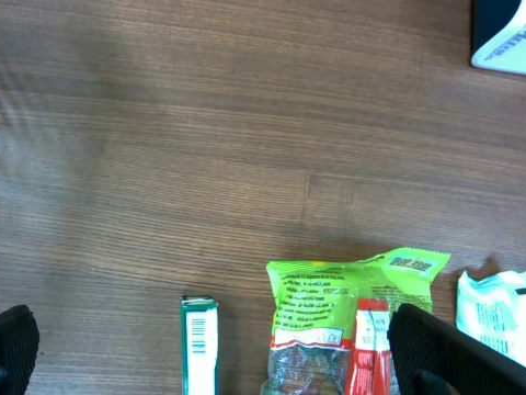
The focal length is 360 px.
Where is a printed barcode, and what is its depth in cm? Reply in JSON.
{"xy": [198, 322], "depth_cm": 23.6}
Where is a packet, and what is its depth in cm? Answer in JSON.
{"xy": [320, 289], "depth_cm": 24.0}
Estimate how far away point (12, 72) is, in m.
0.275
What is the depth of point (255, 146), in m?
0.288
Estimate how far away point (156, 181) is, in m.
0.276
